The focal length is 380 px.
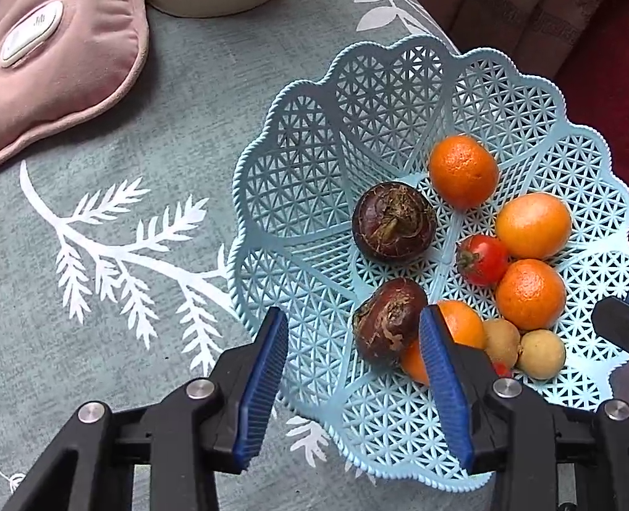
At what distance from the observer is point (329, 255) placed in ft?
0.619

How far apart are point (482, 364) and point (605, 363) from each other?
12.8cm

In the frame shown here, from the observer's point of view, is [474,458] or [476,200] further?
[476,200]

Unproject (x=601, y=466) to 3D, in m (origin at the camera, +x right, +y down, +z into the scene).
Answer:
(0.055, 0.045, 0.051)

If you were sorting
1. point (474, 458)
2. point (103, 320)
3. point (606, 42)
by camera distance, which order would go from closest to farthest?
point (474, 458), point (103, 320), point (606, 42)

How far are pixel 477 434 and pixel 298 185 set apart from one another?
0.434 ft

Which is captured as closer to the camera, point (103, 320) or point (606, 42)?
point (103, 320)

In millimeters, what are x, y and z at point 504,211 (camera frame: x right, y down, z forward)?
(103, -23, 187)

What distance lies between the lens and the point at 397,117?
19.5 cm

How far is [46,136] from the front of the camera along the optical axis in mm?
181

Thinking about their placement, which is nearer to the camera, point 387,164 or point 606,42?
point 387,164

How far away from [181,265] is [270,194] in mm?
64

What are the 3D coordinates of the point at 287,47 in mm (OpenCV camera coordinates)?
(-20, -135, 222)

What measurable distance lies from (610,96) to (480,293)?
2.634 feet

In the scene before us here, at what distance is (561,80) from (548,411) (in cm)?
96.9

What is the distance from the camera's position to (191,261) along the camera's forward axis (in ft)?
0.612

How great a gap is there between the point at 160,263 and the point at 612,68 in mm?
926

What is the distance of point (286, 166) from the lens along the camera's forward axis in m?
0.164

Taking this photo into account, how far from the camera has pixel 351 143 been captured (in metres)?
0.190

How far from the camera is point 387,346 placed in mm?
149

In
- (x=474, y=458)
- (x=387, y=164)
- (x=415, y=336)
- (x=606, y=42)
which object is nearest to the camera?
(x=474, y=458)

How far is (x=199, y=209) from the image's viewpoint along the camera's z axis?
0.631 feet

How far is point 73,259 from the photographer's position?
0.582 feet
